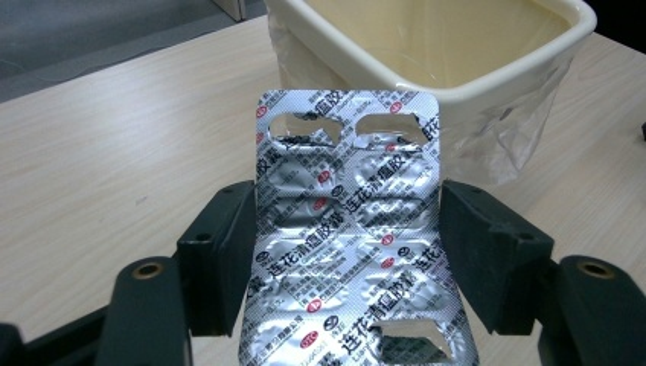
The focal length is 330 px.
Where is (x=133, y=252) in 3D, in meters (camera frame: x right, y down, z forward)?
(-0.145, 0.053, 0.251)

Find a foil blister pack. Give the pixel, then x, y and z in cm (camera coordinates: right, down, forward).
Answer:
[351, 235], at (0.7, 1.3, 8.6)

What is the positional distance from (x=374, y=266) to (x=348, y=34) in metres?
0.243

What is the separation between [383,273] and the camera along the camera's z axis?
0.080 m

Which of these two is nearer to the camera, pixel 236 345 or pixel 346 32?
pixel 236 345

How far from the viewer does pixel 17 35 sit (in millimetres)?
1567

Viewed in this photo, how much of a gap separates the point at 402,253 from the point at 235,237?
0.042 m

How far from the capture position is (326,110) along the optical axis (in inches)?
3.42

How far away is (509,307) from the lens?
0.227 ft

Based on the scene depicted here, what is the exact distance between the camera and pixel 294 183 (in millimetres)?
87

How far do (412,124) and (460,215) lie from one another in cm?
2.7

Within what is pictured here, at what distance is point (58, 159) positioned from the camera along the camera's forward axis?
30.1 cm

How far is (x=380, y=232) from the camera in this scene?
0.087m

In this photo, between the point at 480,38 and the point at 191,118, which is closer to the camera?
the point at 480,38

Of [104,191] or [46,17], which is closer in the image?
[104,191]

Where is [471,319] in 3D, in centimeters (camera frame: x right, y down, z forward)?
(10.4, 9.6, 23.1)

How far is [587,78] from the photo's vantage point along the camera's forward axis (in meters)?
0.404
